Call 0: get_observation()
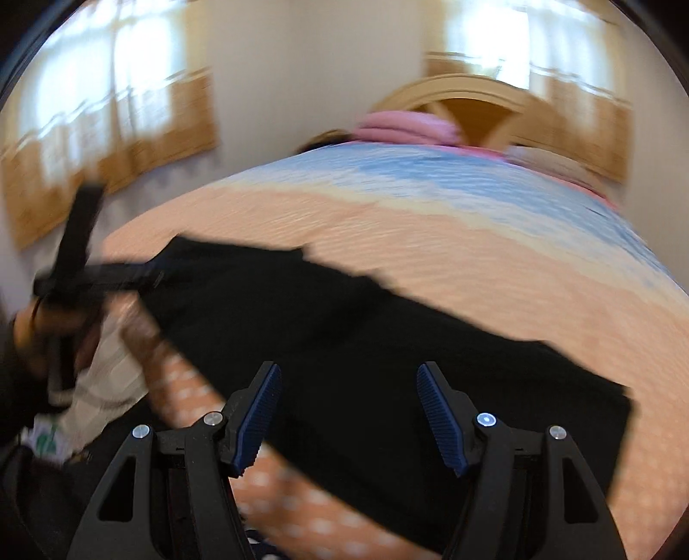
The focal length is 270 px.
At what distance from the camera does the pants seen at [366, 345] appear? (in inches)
approximately 7.3 inches
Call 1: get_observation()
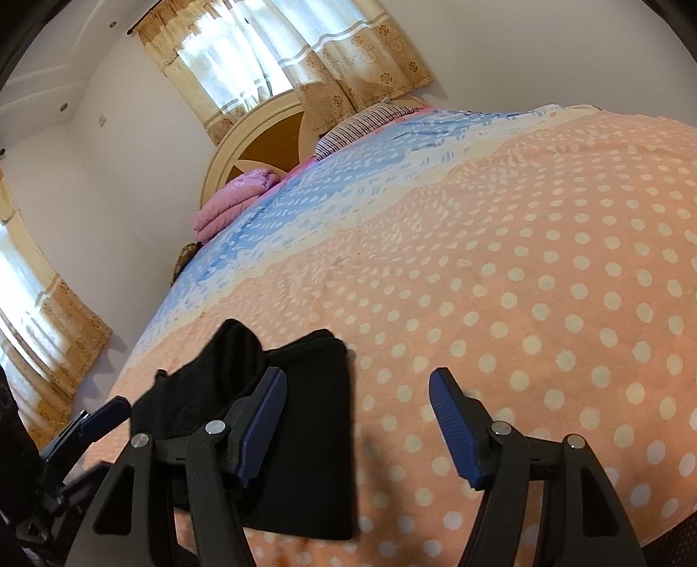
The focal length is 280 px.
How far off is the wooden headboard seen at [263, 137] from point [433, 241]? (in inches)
approximately 72.7 inches
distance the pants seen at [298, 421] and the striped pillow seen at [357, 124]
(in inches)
approximately 62.6 inches
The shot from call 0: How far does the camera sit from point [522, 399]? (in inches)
approximately 5.3 inches
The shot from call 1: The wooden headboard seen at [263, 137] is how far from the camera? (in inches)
approximately 65.3 inches
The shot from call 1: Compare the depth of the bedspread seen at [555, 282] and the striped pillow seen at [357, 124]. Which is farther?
the striped pillow
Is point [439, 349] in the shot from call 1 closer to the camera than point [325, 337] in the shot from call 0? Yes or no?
yes
